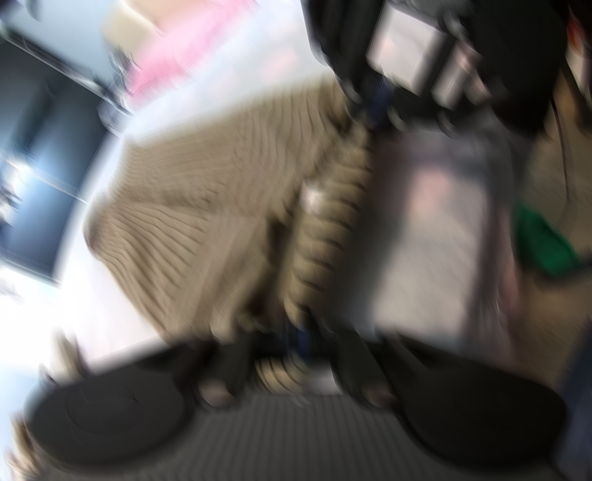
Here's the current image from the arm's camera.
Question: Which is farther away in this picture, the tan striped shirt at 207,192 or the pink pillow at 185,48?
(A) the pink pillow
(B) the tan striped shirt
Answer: A

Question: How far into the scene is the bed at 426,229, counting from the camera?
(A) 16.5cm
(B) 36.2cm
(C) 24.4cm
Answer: A

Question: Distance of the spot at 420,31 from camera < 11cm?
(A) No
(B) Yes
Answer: A

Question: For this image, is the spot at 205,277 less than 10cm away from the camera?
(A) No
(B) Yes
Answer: A

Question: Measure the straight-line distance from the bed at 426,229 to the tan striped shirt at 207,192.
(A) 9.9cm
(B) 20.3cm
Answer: B

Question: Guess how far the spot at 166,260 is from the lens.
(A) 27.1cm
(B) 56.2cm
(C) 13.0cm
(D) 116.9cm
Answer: A

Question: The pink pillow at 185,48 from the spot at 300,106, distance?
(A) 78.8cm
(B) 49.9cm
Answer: A

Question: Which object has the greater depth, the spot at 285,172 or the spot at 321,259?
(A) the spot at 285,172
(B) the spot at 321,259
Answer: A

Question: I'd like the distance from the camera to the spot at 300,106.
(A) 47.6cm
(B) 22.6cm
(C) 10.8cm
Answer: B

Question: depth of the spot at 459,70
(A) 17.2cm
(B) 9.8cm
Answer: A

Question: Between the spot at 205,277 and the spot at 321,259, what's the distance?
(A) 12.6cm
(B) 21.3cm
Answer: A

